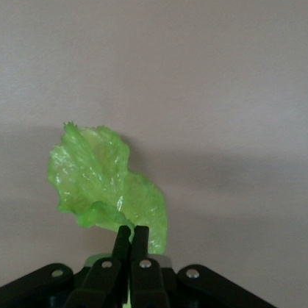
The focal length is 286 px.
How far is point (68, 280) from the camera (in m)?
0.11
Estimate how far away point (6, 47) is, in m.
0.23
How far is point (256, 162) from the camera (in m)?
0.26
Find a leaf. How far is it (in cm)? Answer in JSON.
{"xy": [104, 184], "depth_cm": 19.9}
